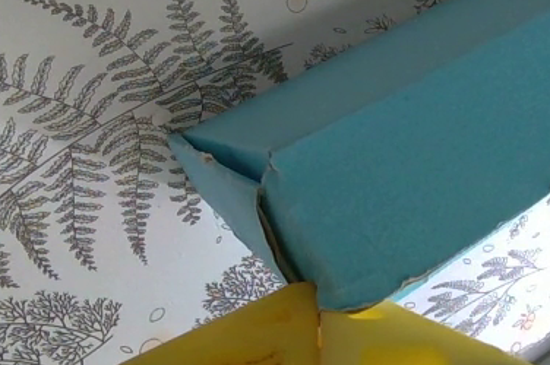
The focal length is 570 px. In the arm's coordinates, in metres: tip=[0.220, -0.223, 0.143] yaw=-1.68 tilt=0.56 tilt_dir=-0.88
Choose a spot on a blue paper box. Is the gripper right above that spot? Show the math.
Blue paper box: pixel (379, 162)
Spot straight below the gripper: (282, 275)
Gap right in the image ≈ 0.016 m
Gap up in the image ≈ 0.023 m
Image right, in the arm's axes = (cos(yaw), sin(yaw)) = (cos(-1.68), sin(-1.68)) = (-0.109, -0.994)
Image up, in the arm's axes = (-sin(yaw), cos(yaw)) = (0.994, -0.109)
Move = gap right × image right + gap up × image up = 0.016 × (-0.109, -0.994) + 0.023 × (0.994, -0.109) = (0.021, -0.018) m
New position = tip + move = (0.220, -0.223) + (0.021, -0.018) = (0.241, -0.241) m
Length of the move = √(0.021² + (-0.018)²) = 0.028 m
Lined up (within 0.02 m)? 0.028 ≥ 0.02, so no
